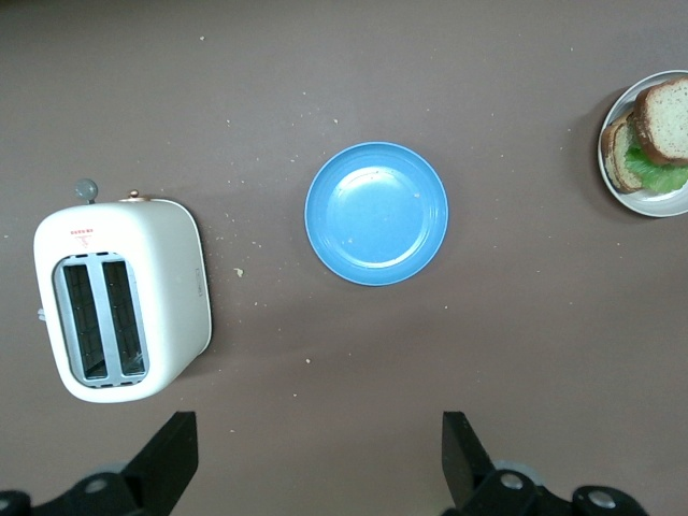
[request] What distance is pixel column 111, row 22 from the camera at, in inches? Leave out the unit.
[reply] 21.6
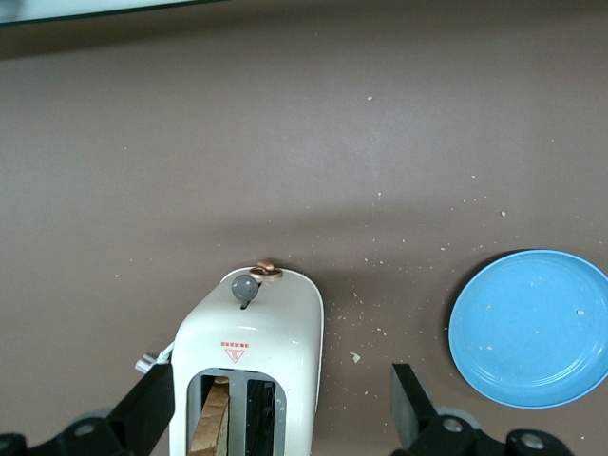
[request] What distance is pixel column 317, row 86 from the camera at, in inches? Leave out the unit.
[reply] 17.0
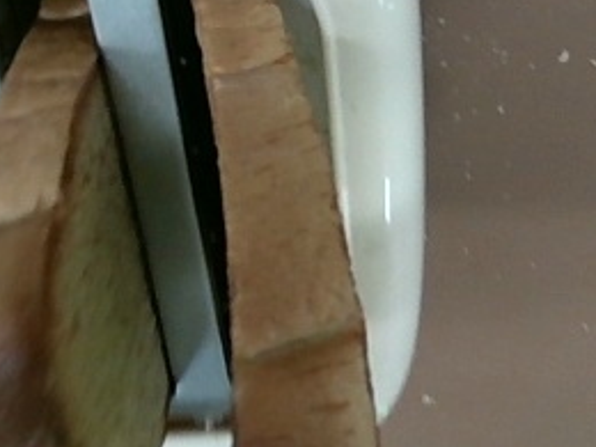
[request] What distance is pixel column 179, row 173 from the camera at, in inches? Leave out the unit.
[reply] 8.8
